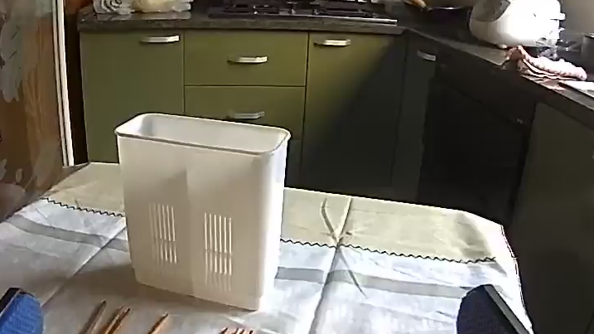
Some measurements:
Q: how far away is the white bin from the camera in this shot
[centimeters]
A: Roughly 41.9 centimetres.
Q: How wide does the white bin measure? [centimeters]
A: My estimate is 14.2 centimetres.
